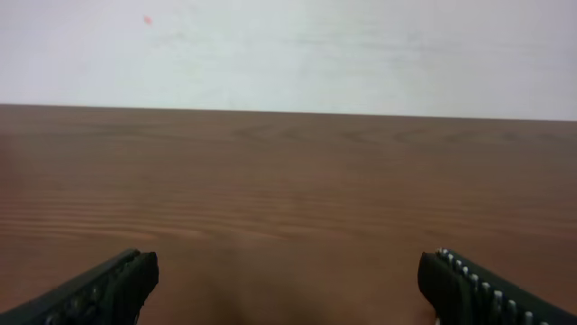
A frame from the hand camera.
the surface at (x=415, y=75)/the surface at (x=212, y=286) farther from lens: The surface at (x=415, y=75)
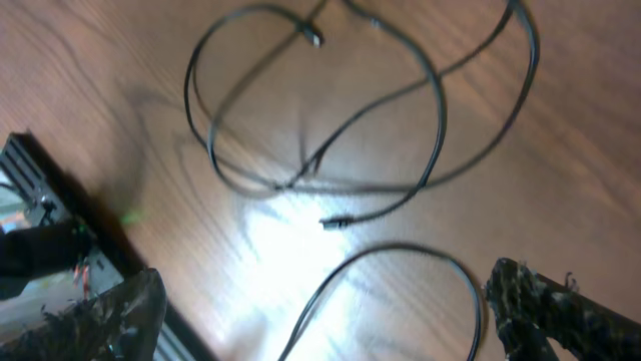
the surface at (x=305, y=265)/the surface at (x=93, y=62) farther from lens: The surface at (x=93, y=62)
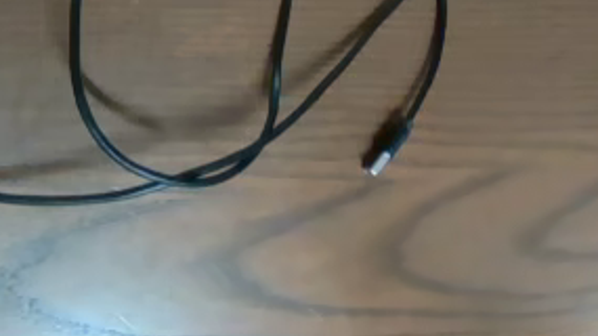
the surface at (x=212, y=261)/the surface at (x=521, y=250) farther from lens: The surface at (x=521, y=250)
